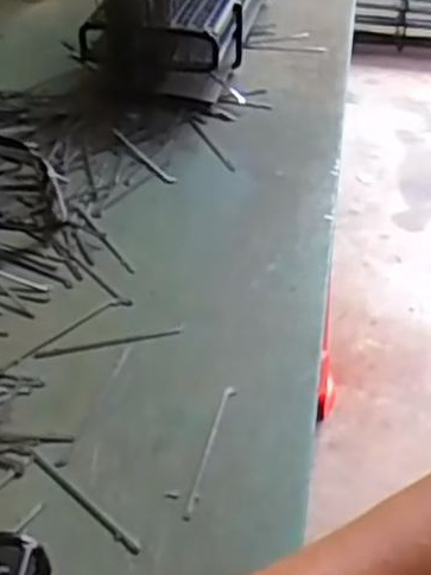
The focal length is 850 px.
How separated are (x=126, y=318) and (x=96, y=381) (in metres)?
0.07

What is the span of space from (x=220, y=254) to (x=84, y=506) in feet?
0.86

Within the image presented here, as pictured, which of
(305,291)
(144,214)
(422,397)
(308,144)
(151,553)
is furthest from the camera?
(422,397)

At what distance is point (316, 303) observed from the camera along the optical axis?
2.242 ft

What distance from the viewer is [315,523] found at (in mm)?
1256

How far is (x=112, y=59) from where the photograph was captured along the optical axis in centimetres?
91.2

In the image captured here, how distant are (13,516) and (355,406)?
97.5 centimetres

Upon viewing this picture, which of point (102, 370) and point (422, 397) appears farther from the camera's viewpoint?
point (422, 397)

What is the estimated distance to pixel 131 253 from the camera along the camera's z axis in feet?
2.36

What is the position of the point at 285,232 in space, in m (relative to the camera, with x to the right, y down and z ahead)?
(0.061, -0.049, 0.745)

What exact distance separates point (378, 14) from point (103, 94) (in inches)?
72.49

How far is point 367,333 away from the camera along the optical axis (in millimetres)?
1568

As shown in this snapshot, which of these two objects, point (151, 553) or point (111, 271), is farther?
point (111, 271)

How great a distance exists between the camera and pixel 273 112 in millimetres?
927

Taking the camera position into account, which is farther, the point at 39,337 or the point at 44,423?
the point at 39,337

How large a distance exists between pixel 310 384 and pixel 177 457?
114mm

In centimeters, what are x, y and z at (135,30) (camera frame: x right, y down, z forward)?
(-8.4, -27.3, 89.2)

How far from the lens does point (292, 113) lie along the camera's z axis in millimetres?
925

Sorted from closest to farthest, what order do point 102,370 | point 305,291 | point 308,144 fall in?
point 102,370, point 305,291, point 308,144

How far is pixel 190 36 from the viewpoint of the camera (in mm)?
881

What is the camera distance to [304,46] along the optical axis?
105.2 cm

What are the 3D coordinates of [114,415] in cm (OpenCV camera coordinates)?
(-6.9, 8.6, 58.3)

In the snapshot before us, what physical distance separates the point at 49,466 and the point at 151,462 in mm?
65
